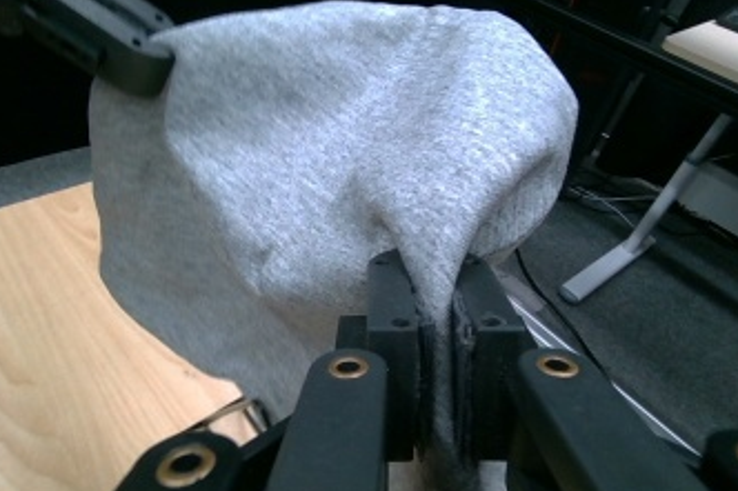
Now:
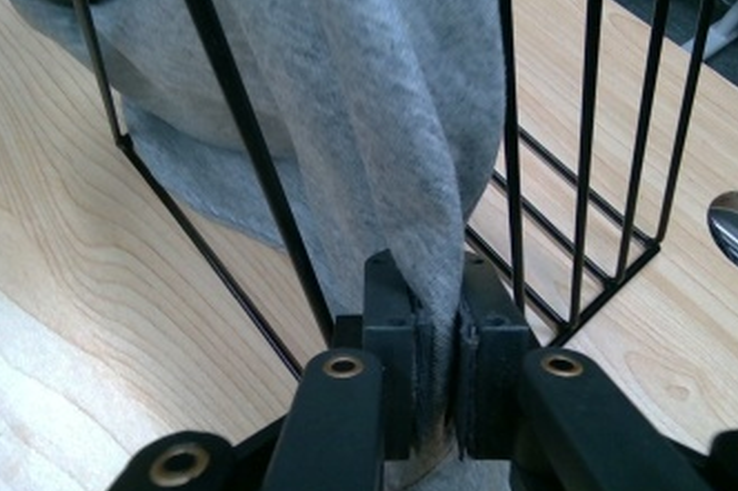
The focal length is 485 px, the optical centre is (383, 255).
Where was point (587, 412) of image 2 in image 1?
on the gripper
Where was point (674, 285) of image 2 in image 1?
out of view
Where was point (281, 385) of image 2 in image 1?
out of view
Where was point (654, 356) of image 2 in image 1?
out of view
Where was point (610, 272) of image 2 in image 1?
out of view
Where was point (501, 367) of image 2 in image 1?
on the gripper
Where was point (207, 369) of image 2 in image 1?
out of view
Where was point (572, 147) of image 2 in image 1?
hidden
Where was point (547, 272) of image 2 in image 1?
out of view
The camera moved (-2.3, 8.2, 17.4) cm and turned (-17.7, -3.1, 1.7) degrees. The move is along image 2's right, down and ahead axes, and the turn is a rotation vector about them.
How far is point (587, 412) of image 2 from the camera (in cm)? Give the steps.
Same point in image 1: it moves with the camera, so can't triangulate
Depth ≈ 6.0 cm
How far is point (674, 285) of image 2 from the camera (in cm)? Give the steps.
Same point in image 1: out of view, so can't triangulate
Depth ≈ 21.4 cm
